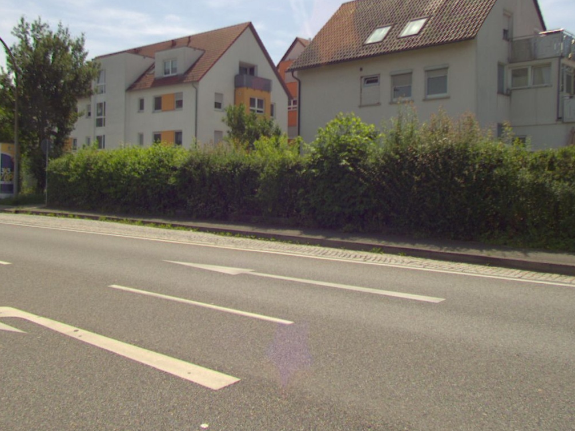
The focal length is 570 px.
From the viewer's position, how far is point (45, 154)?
81.9ft

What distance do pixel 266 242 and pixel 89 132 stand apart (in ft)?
131

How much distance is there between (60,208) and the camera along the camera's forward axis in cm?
2430

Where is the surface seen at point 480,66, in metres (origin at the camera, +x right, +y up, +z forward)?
(8.55, 6.45, 25.55)

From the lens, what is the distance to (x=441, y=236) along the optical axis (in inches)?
462

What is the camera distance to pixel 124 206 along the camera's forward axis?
2089 cm

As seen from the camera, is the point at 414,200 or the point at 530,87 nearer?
the point at 414,200

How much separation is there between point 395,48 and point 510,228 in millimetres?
18234

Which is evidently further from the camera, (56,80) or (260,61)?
(260,61)

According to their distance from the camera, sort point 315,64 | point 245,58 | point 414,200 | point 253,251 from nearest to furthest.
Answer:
1. point 253,251
2. point 414,200
3. point 315,64
4. point 245,58

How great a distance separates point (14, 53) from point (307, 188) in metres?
21.5

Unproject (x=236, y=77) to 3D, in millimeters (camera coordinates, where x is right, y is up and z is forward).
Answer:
(-4018, 10434, 43533)

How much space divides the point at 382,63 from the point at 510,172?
1926cm

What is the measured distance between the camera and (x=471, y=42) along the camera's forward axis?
25.4 m

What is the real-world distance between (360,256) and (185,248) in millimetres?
3429

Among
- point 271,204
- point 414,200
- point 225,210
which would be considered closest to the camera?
point 414,200

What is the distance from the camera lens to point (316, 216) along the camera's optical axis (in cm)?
1404

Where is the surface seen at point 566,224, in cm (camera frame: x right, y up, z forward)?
(469, -12, 1007)

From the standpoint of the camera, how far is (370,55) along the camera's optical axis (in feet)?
93.1

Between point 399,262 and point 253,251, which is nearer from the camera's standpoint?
point 399,262

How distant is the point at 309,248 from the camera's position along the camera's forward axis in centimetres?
1184

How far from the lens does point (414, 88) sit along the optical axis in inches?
1079

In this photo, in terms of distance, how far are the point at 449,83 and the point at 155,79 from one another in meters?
25.7
